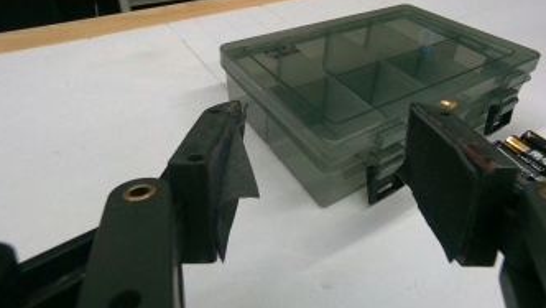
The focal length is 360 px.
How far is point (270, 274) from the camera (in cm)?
17.1
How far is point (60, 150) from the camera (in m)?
0.232
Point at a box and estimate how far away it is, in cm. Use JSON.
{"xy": [329, 78], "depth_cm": 24.0}
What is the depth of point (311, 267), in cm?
17.5
